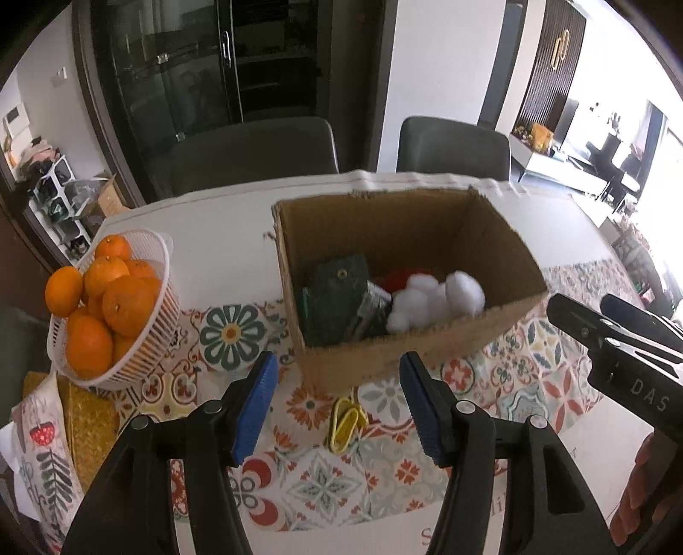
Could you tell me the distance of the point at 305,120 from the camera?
1.478 ft

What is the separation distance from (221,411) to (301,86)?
1.718 meters

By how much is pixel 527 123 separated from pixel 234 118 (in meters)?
2.695

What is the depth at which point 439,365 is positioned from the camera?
0.300 m

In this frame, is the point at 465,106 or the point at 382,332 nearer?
the point at 382,332

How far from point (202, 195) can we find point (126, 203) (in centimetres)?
128.6

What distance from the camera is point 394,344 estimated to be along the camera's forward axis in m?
0.173

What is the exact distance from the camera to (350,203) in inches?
9.62

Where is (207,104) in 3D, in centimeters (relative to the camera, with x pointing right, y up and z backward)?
(-66.6, 94.3, -95.9)

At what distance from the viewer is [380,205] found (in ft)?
0.833

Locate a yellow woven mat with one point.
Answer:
[91, 431]

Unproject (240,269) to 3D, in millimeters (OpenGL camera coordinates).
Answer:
(-146, 31, -371)

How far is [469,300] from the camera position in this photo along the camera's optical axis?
0.178m

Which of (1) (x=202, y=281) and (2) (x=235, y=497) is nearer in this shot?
(2) (x=235, y=497)

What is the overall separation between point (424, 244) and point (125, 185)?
1.667m

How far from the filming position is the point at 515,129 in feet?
5.945

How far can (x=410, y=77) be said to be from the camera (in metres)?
0.930

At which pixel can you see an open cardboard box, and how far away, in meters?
(397, 226), 0.283 meters

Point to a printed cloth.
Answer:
(42, 469)

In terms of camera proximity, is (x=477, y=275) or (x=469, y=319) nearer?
(x=469, y=319)
